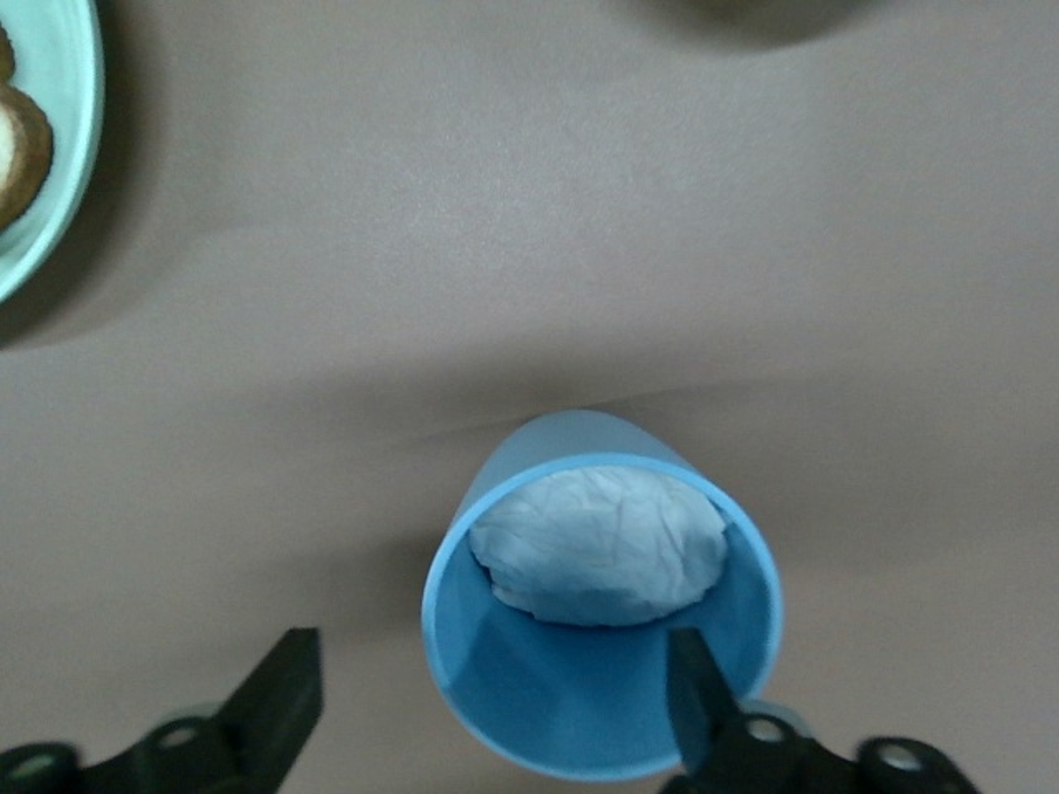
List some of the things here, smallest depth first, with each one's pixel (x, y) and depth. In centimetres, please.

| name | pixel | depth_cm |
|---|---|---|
| blue plastic cup | [551, 700] | 16.7 |
| crumpled white paper | [609, 545] | 18.5 |
| light green plate | [57, 45] | 20.1 |

